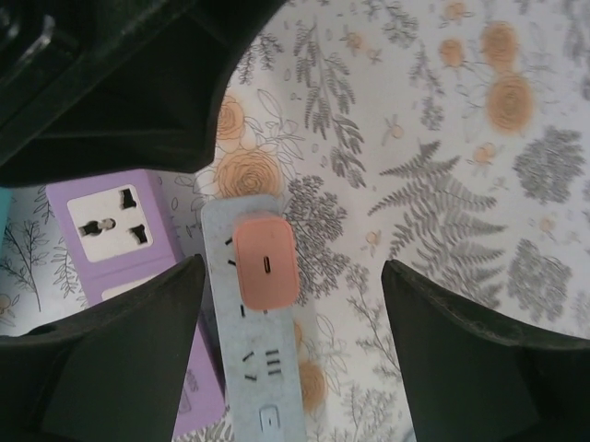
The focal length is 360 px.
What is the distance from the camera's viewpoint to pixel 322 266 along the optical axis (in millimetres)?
244

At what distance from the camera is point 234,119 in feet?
0.726

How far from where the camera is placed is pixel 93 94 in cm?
8.2

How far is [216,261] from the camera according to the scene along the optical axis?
0.201 m

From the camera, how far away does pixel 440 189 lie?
0.256 m

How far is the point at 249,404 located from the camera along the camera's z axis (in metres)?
0.215

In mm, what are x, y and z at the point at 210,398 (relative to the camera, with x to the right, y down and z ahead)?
(-49, 103, 207)

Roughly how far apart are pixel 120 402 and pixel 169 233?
0.421ft

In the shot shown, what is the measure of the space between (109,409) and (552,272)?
320 mm

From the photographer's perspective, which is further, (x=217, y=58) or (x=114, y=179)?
(x=114, y=179)

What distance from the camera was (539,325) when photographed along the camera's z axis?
28.8 centimetres

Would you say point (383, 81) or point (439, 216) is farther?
point (439, 216)

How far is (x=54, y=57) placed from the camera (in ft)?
0.181

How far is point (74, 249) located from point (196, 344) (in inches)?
3.22

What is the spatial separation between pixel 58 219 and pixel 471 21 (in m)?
0.282

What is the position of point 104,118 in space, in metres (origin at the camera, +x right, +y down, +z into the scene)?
(-0.045, -0.024, 0.084)
